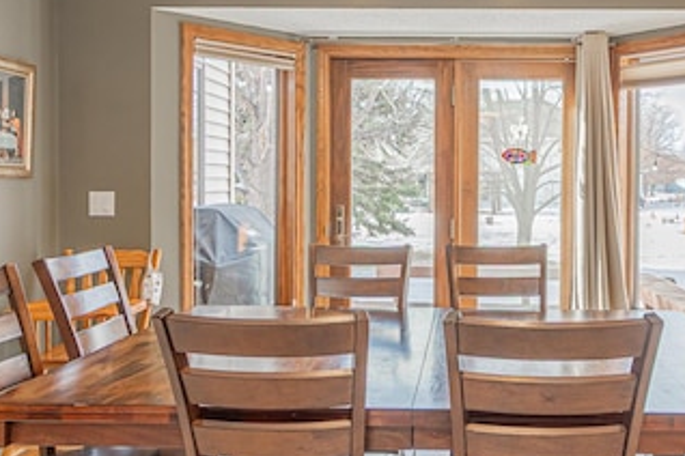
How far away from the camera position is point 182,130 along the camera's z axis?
3.70 m

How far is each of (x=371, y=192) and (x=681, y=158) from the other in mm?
1800

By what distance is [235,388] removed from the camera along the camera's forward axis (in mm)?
1542

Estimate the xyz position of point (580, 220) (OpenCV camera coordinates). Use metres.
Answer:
(1.34, -0.04, 3.76)

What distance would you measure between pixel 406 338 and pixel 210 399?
868 mm

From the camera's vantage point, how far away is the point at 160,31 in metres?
3.59

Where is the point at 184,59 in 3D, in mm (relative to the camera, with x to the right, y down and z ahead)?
(-773, -861, 3671)

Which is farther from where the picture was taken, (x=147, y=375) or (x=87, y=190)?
(x=87, y=190)

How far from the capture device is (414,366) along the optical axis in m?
1.94

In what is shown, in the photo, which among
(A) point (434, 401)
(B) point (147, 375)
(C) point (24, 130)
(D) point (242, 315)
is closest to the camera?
(A) point (434, 401)

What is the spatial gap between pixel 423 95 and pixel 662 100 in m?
1.38

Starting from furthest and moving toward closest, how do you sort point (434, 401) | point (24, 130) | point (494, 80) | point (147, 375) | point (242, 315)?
point (494, 80), point (24, 130), point (242, 315), point (147, 375), point (434, 401)

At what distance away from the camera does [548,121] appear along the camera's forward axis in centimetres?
395

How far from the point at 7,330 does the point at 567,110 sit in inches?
118

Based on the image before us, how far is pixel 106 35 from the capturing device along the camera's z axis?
3.59 metres

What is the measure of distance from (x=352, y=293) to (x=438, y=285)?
1.39 metres

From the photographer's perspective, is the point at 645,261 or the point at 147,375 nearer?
the point at 147,375

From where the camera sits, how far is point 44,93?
3.55 m

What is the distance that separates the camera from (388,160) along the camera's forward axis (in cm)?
416

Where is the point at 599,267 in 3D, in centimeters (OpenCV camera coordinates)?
(143, 22, 369)

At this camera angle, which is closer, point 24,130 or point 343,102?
point 24,130

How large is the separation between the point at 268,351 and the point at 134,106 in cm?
241

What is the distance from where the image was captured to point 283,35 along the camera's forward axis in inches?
157
